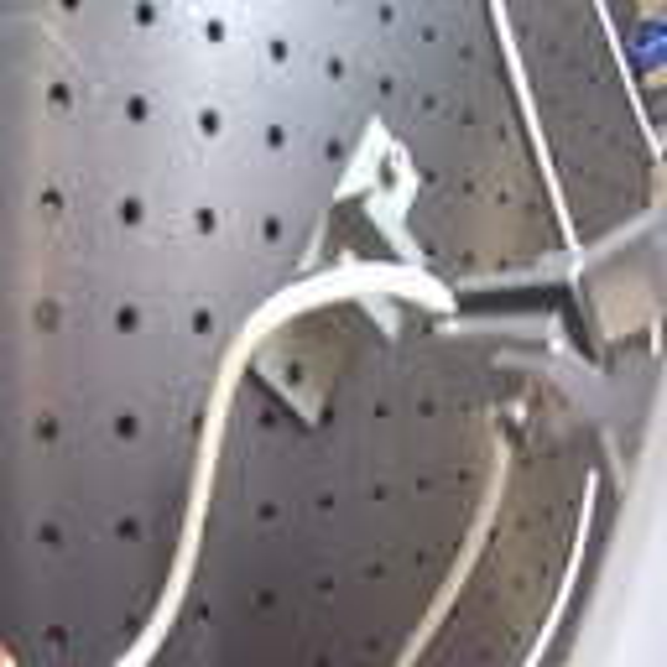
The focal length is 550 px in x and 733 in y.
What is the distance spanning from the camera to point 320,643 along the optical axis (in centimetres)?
20.0

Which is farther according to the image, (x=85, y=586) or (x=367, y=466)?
(x=367, y=466)

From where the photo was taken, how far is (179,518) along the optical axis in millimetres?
167

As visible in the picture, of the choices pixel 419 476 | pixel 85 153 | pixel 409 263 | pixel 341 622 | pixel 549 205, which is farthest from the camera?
pixel 549 205

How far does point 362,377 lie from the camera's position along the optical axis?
8.20 inches

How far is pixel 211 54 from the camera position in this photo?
16.9cm

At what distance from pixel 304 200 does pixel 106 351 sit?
79 millimetres

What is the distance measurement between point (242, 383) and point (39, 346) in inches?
2.63

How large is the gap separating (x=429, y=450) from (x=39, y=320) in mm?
158

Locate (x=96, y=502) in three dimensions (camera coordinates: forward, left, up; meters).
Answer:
(0.151, 0.073, -0.037)

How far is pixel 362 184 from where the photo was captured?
203 mm

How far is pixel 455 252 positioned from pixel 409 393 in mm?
53

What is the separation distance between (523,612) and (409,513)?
109 mm

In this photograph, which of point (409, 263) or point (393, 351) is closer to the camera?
point (409, 263)

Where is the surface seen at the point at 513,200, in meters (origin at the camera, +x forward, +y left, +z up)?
(0.261, -0.087, 0.051)

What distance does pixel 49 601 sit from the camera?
0.467 feet

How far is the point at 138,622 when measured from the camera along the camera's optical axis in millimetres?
173

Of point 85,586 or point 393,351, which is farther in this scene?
point 393,351

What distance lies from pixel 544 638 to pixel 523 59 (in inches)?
9.73

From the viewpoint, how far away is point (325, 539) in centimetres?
20.0

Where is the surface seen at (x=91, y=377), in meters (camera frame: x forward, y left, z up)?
(0.150, 0.073, -0.009)

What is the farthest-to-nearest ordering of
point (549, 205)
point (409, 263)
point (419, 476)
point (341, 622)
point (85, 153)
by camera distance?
point (549, 205)
point (419, 476)
point (341, 622)
point (409, 263)
point (85, 153)

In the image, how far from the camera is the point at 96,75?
14.8 centimetres
